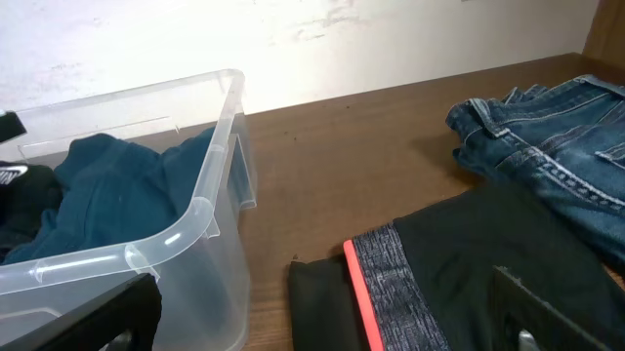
<question>gap between jaw tips and the black garment at (326,320)? Report lengths in cm. Use a full sentence.</question>
<answer>The gap between the jaw tips and the black garment at (326,320) is about 14.5cm.</answer>
<question>gap between jaw tips and the jeans at (543,136)? Report lengths in cm. Use a full sentence.</question>
<answer>The gap between the jaw tips and the jeans at (543,136) is about 30.1cm.</answer>
<question>gap between jaw tips and the container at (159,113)? Report lengths in cm. Use a full sentence.</question>
<answer>The gap between the jaw tips and the container is about 34.7cm.</answer>
<question>gap between jaw tips and the teal garment at (129,184)? Report lengths in cm. Use a full sentence.</question>
<answer>The gap between the jaw tips and the teal garment at (129,184) is about 26.6cm.</answer>
